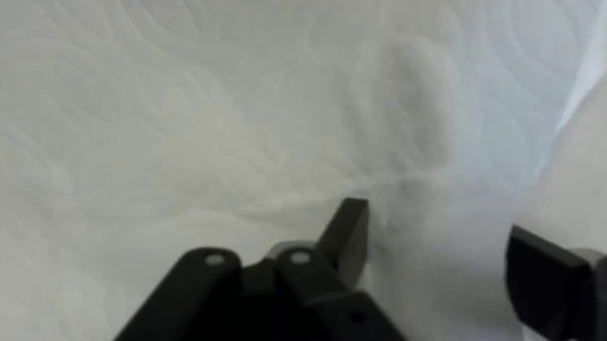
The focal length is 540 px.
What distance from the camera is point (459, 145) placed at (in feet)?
0.509

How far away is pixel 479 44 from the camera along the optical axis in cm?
15.1

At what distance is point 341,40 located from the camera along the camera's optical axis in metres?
0.159

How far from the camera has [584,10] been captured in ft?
0.476

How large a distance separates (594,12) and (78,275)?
182 millimetres

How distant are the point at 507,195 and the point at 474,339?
0.148 feet

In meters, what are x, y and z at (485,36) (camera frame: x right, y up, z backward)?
(0.051, 0.037, -0.151)

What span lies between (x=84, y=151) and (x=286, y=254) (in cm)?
9.2

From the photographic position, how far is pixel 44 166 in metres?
0.185

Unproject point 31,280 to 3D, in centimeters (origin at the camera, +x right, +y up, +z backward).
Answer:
(-9.8, -4.0, -19.7)

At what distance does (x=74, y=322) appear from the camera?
0.649ft

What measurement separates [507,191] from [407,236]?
0.104ft

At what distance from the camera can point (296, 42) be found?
6.35 inches

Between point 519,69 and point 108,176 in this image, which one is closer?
point 519,69

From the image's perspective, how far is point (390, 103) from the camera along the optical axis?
0.519 ft

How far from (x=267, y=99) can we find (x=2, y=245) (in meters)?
0.112

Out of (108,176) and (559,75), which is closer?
(559,75)

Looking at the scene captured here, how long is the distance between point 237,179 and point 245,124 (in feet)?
0.060

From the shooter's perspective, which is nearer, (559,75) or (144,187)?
(559,75)

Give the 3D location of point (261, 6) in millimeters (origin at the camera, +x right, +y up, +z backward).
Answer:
(-12, 49, -161)

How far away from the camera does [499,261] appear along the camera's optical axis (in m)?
0.159
